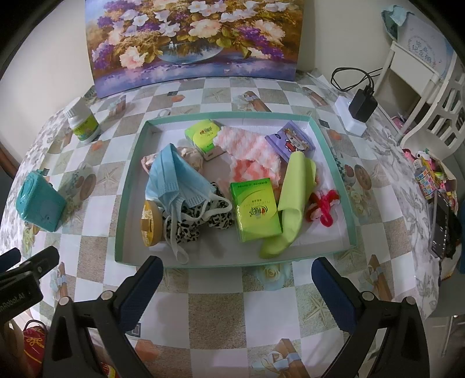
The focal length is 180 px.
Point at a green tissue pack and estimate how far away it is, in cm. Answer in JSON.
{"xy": [257, 219], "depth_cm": 18.5}
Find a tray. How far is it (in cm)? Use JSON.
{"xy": [217, 248], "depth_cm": 20.3}
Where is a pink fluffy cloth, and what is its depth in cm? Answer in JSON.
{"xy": [255, 160], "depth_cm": 21.0}
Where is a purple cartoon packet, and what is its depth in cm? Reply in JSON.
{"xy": [289, 139], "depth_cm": 21.9}
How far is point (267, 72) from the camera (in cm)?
37.4
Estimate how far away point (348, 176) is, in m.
0.262
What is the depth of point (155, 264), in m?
0.093
